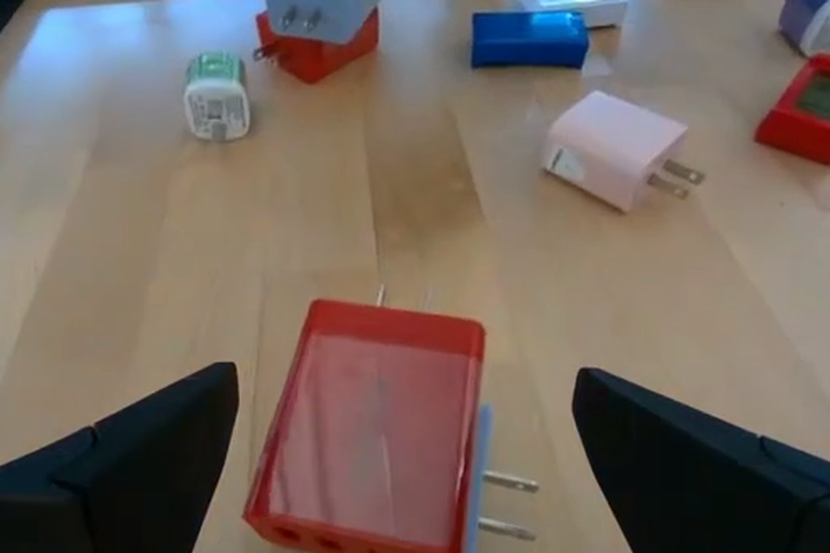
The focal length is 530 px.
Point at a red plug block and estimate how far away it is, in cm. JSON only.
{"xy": [358, 495], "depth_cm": 10.4}
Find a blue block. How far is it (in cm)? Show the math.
Location: (537, 39)
Endpoints: (473, 39), (588, 39)
Span in the image = 588 − 473 = 115 px
Actual span ≈ 6.1 cm
Distance = focal length × actual span / span in the image = 530 × 6.1 / 115 = 28.1 cm
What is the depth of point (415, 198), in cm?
23.5
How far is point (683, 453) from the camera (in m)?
0.07
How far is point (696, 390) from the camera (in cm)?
17.1
